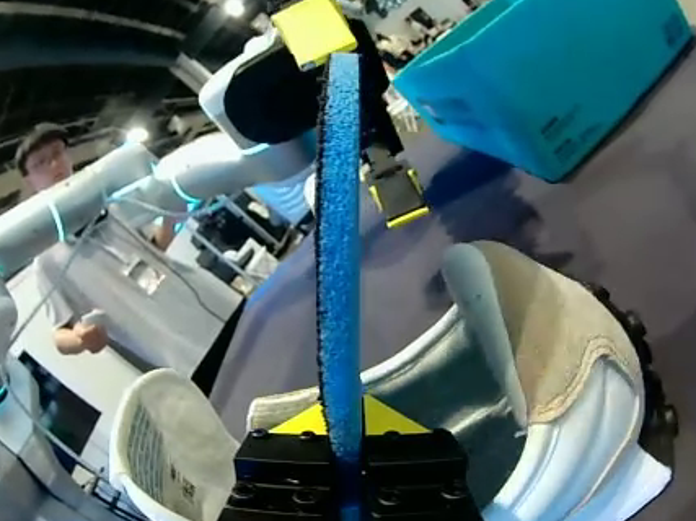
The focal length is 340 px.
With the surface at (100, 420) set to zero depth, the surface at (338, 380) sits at -1.929 m.
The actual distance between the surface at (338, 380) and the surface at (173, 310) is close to 0.960 m.
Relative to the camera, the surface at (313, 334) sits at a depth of 0.432 m.
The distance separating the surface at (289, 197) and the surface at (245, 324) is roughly 2.609 m.
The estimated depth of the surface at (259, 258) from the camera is 4.010 m.
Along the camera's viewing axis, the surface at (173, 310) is 0.888 m out.
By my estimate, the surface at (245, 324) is 0.790 m from the camera.
